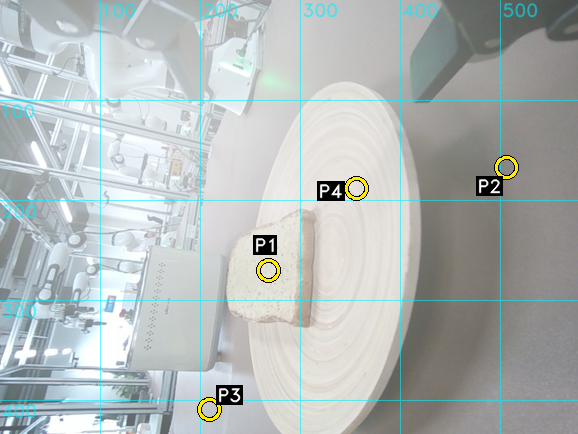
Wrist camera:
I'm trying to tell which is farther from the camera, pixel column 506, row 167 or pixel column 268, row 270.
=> Pixel column 268, row 270.
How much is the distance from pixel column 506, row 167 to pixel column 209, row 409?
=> 0.753 m.
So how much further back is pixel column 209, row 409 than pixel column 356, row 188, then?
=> 0.439 m.
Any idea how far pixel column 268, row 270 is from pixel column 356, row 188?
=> 0.144 m.
